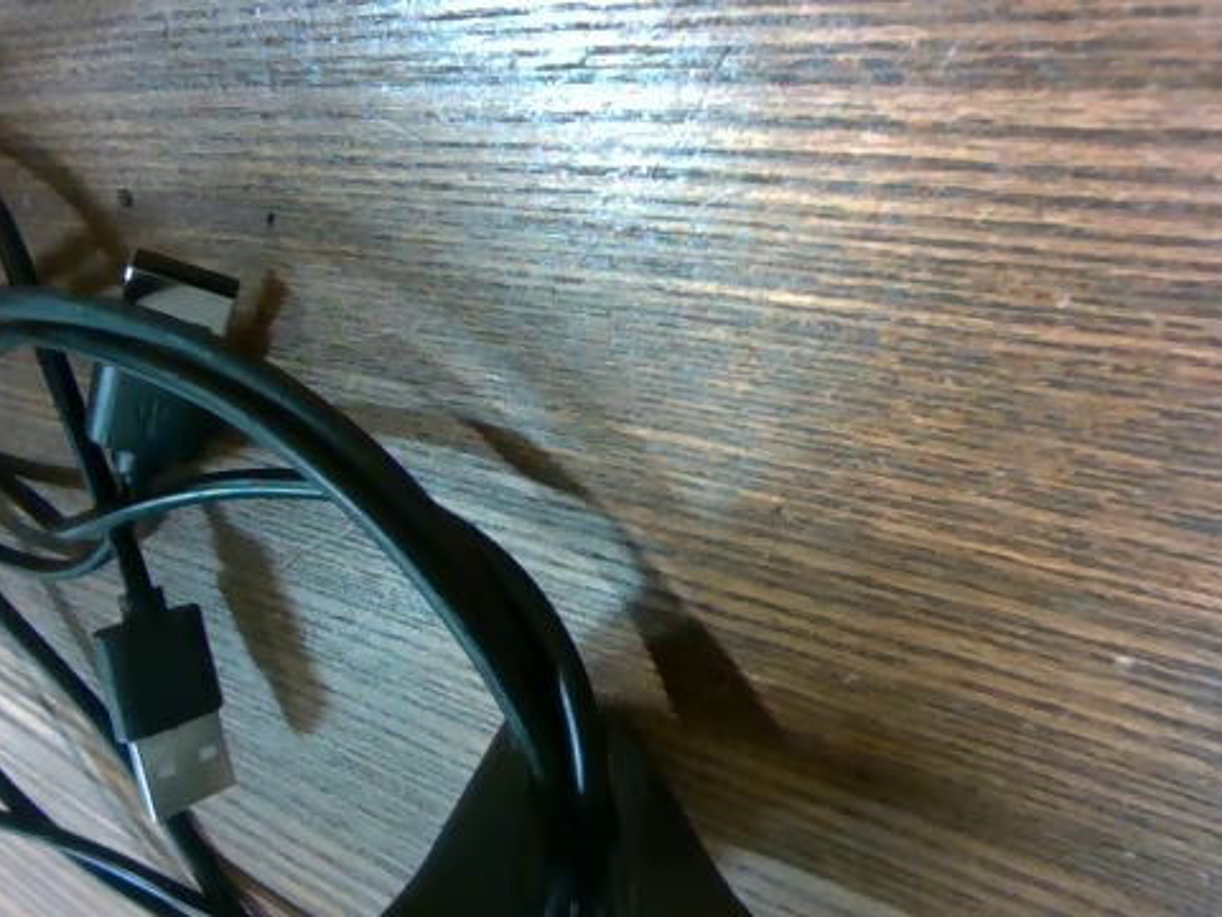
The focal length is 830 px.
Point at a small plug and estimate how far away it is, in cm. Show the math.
Location: (154, 653)
Endpoints: (137, 596), (191, 803)
Size in pixels = √((191 - 137)² + (803 - 596)²) = 214 px
Physical size ≈ 3.2 cm
Depth = focal length · physical size / size in pixels = 830 · 3.2 / 214 = 12.4 cm
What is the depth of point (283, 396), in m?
0.09
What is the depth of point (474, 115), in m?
0.08
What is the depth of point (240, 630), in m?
0.13
